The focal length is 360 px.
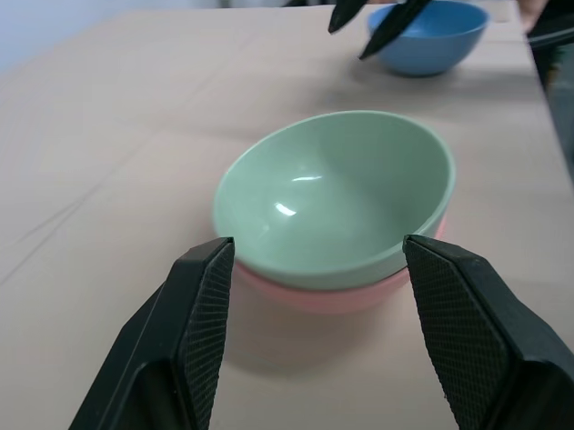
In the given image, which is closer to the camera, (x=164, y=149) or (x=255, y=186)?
(x=255, y=186)

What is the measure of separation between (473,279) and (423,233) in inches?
3.84

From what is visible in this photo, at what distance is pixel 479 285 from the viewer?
68 millimetres

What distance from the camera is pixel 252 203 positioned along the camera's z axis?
0.771ft

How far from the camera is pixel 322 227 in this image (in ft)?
0.765

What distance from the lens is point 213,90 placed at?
0.434 m

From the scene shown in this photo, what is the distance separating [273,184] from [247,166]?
22 mm

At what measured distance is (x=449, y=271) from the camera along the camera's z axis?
75mm

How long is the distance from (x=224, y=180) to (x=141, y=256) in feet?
0.276

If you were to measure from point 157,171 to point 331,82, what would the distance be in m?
0.222

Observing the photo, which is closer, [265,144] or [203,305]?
[203,305]

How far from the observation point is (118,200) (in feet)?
0.981

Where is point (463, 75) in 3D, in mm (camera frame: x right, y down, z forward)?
(197, -157, 397)

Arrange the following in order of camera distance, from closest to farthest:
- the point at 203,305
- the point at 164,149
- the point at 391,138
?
1. the point at 203,305
2. the point at 391,138
3. the point at 164,149

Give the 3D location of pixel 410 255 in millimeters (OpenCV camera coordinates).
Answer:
(35, 11, 101)

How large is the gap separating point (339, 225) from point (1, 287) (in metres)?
0.237

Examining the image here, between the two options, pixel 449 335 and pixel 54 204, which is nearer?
pixel 449 335

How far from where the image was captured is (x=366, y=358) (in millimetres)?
177

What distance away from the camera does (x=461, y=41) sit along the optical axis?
0.367 m

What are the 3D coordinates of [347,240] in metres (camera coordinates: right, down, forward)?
(0.037, 0.016, 0.224)

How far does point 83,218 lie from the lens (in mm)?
288

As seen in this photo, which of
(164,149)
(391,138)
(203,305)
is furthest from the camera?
(164,149)

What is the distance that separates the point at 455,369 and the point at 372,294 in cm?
10.0
